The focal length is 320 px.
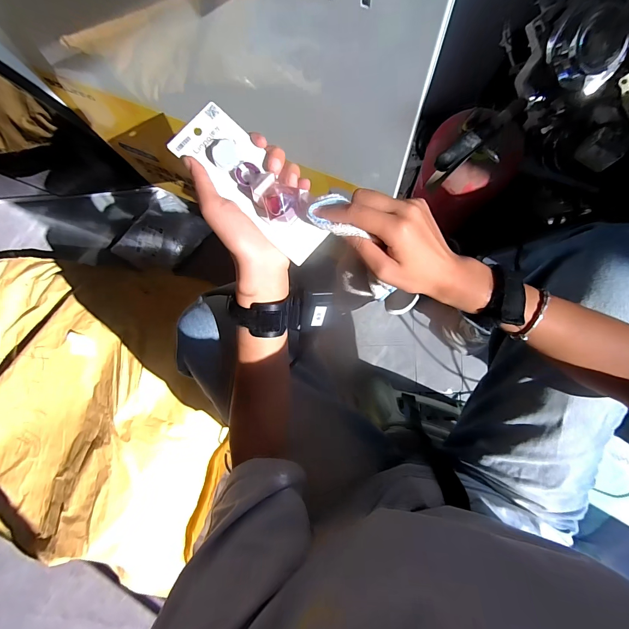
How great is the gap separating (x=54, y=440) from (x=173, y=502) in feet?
1.161

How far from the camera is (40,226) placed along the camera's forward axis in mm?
1000

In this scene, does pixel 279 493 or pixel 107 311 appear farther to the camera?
pixel 107 311

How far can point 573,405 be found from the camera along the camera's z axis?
0.350m

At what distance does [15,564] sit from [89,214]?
1172mm

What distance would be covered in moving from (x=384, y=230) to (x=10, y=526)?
1.307 meters

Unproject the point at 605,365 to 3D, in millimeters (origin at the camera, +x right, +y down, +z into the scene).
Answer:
(262, 45, 286)

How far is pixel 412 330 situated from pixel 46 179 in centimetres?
118.1

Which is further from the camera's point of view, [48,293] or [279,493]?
[48,293]

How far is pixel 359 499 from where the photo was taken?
0.411m

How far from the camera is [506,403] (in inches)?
15.93

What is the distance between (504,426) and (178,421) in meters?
0.677

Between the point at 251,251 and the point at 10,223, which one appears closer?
the point at 251,251

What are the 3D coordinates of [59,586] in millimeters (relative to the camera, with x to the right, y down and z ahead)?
(-773, 825, 1018)

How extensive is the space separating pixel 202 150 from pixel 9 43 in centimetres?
43.3

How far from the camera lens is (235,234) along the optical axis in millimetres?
276

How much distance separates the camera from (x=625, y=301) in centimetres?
30.3

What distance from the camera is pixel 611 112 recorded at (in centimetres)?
43.2

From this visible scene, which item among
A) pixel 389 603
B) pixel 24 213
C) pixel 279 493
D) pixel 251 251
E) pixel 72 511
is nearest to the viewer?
pixel 389 603

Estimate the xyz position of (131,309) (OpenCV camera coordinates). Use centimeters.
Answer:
(-42.5, -1.3, 76.2)

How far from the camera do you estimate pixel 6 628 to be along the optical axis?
111.2 centimetres

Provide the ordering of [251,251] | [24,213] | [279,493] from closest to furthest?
[251,251] < [279,493] < [24,213]

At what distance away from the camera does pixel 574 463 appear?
37.3 centimetres
